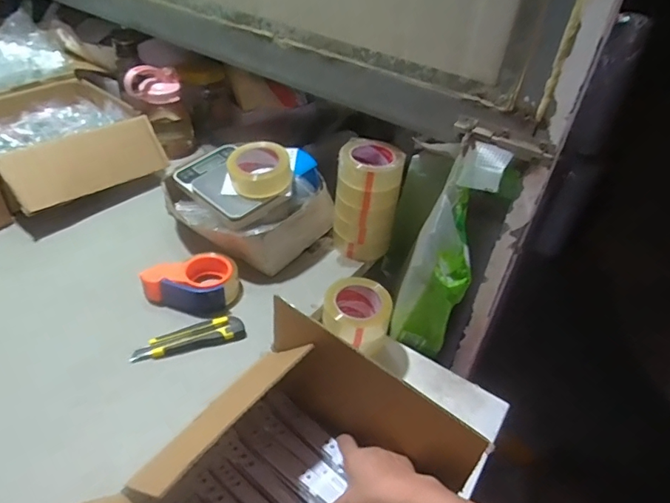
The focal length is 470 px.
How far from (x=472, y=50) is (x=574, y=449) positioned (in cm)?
104.5

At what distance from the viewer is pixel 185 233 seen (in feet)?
3.03

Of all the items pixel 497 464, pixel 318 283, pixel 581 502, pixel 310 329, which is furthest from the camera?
pixel 497 464

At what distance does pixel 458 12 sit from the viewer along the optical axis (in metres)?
0.65

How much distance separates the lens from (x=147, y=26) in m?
1.05

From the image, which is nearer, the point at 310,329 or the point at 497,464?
the point at 310,329

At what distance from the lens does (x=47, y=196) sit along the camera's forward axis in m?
0.86

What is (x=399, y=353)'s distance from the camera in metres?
0.85

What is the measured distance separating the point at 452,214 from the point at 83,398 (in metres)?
0.61

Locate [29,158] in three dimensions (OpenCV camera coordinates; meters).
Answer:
(-0.552, -0.168, 0.852)

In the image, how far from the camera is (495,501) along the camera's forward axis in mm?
1389

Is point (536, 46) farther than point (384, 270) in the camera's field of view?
No

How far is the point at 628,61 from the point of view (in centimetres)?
207.1

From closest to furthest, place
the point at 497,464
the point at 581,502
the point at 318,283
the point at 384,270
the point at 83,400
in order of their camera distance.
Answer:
the point at 83,400 < the point at 318,283 < the point at 384,270 < the point at 581,502 < the point at 497,464

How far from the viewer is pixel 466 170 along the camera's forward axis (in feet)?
2.37

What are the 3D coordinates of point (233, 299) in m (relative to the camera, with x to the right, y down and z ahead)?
(-0.170, 0.080, 0.787)

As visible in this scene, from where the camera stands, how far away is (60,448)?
60.4cm

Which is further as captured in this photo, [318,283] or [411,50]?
[318,283]

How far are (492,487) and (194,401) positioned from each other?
1130 millimetres

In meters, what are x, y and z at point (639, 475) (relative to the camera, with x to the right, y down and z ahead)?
(0.687, 0.505, 1.053)

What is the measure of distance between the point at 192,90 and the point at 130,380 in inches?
30.92

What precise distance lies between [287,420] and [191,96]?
0.88 metres

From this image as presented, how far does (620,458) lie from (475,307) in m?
0.56
